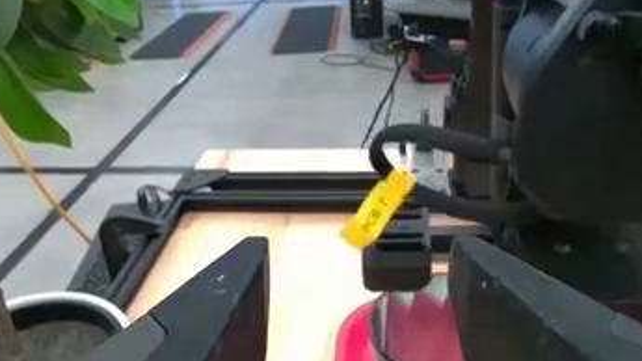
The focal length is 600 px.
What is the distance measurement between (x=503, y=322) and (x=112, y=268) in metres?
0.667

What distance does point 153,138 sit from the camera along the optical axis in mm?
3062

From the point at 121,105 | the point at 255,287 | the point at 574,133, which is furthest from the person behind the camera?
the point at 121,105

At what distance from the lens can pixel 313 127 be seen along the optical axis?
10.053 ft

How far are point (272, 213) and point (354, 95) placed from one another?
274.3 centimetres

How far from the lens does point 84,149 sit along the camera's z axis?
2.996 meters

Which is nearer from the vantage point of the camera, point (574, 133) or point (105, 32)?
point (574, 133)

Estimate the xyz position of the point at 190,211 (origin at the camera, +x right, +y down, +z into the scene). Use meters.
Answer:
(-0.164, 0.038, 0.756)

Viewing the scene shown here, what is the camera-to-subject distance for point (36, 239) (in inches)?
91.01

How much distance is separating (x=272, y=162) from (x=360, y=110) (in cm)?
240.9

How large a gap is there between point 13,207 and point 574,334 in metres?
2.840

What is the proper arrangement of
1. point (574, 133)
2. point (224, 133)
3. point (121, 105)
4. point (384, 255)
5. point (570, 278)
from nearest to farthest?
point (574, 133) < point (570, 278) < point (384, 255) < point (224, 133) < point (121, 105)

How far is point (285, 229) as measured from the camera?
0.717 m

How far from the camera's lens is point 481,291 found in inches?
3.54

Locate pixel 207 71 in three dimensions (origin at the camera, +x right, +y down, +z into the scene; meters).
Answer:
(-0.757, -0.724, 3.975)

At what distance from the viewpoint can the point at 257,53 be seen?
13.928ft

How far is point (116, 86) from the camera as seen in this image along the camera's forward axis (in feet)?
12.537

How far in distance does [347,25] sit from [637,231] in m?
4.680

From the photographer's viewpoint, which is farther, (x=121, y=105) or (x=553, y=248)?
(x=121, y=105)

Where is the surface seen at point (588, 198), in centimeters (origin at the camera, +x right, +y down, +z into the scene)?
(8.1, 0.5, 18.4)

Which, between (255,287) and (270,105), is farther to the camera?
(270,105)

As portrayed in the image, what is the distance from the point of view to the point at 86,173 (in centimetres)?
278.1

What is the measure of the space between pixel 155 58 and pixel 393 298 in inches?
170.32
